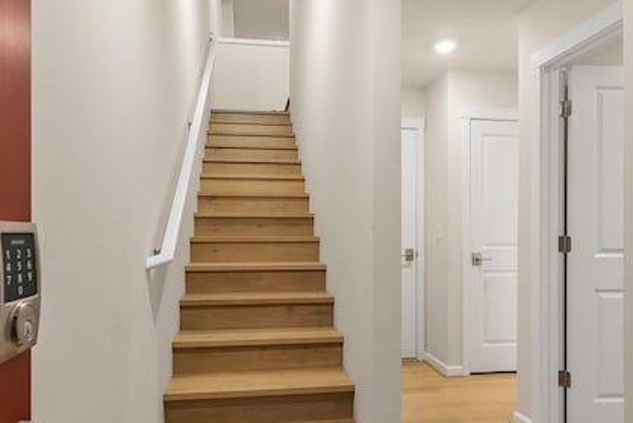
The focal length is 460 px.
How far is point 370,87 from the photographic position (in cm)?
208

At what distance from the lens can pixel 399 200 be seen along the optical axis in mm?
2036

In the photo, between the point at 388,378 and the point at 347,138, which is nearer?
the point at 388,378

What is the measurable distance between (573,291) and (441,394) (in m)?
1.22

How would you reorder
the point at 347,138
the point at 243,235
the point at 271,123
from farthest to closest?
the point at 271,123
the point at 243,235
the point at 347,138

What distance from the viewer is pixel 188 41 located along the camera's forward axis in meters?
3.06

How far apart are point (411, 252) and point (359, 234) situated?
7.28 ft

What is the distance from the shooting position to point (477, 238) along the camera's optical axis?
3834 millimetres

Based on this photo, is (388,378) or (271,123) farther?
(271,123)

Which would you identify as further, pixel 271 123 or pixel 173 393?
pixel 271 123

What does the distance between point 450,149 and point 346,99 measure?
5.45 ft

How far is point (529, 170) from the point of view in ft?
9.07

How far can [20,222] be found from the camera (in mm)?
456

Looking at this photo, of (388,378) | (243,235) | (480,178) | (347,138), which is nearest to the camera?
(388,378)

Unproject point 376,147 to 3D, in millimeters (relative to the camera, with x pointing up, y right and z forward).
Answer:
(271, 258, 2028)

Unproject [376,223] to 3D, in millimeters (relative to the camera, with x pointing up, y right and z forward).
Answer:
(-57, 259, 2006)

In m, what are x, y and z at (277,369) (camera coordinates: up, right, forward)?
(-0.84, -0.21, 2.38)

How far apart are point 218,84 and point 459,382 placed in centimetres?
442

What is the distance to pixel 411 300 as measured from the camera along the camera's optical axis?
4263 mm

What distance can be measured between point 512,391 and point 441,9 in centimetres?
266

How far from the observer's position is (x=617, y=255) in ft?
8.52

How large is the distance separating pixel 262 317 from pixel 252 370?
0.34m

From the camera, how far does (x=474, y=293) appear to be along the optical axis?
149 inches
